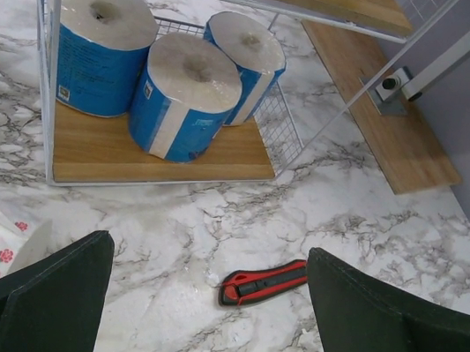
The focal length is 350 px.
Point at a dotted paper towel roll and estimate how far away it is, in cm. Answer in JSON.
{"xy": [107, 36], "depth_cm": 33.8}
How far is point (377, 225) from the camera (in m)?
0.570
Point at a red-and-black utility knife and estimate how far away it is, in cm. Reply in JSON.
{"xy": [244, 288], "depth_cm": 39.3}
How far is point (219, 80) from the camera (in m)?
0.377
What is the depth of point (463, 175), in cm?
72.9
